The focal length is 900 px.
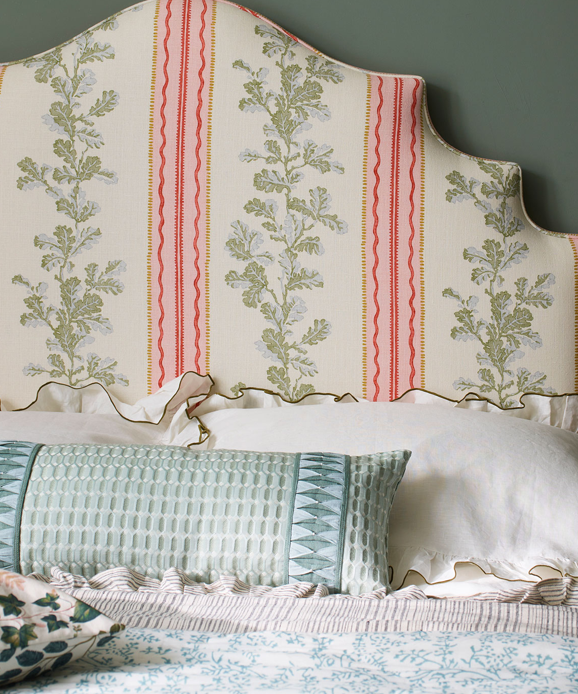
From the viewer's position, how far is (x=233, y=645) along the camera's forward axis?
1148 mm

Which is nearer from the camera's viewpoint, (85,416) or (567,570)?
(567,570)

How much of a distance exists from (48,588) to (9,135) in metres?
1.20

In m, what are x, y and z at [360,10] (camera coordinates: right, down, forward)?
(0.16, -0.77, 2.01)

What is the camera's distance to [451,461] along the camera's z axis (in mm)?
1619

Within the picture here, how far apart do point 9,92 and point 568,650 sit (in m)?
1.62

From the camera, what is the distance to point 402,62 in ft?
6.57

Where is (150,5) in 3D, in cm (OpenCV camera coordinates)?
(-31, -76, 199)

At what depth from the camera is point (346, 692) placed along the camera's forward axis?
38.7 inches

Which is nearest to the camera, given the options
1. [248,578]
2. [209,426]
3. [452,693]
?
[452,693]

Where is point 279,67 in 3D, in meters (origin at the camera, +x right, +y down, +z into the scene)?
(-0.02, -0.62, 1.96)

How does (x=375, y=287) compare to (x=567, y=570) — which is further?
(x=375, y=287)

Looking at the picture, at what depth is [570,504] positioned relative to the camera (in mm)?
1563

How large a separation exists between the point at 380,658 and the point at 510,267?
1.05 metres

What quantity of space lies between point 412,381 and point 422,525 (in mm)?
450

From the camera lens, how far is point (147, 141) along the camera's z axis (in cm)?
200

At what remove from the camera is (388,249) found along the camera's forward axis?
76.5 inches

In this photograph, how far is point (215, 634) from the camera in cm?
120

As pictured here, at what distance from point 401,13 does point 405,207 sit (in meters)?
0.46

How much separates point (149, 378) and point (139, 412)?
95 mm

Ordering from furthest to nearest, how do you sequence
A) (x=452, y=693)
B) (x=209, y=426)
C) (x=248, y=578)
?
(x=209, y=426), (x=248, y=578), (x=452, y=693)

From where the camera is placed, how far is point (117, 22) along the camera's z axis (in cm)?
200

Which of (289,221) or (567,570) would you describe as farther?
(289,221)
